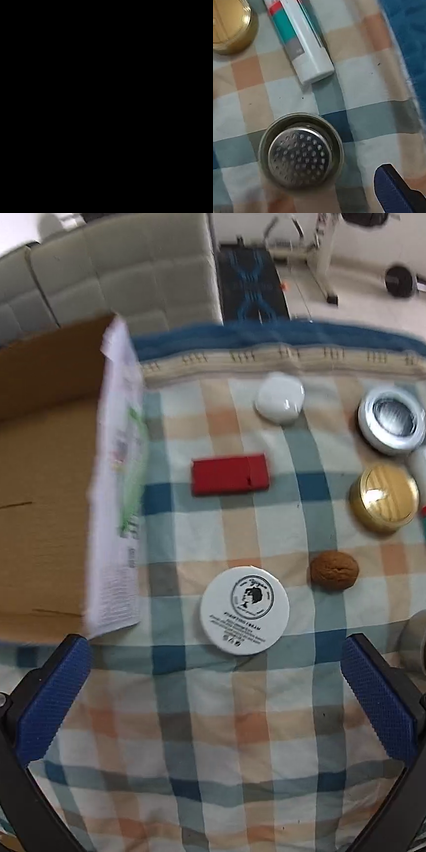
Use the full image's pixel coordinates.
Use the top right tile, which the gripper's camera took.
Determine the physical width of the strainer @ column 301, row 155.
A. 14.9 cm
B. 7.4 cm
B. 7.4 cm
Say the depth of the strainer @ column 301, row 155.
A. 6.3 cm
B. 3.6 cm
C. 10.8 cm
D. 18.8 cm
D. 18.8 cm
